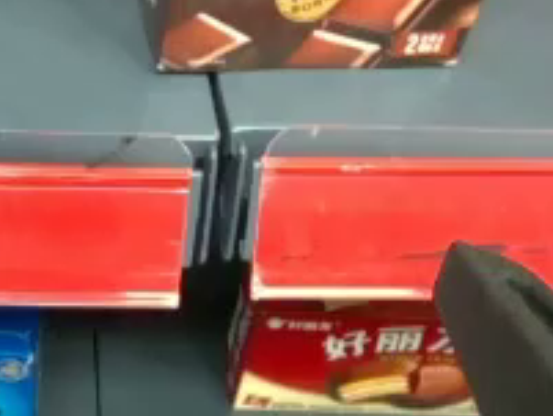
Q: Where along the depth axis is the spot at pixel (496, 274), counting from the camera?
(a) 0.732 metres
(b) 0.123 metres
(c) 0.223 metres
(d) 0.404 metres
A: (b) 0.123 metres
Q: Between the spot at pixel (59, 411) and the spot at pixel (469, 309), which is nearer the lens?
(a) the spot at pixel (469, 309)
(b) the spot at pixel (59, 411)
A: (a) the spot at pixel (469, 309)
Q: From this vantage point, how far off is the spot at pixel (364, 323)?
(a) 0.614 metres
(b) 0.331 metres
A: (a) 0.614 metres
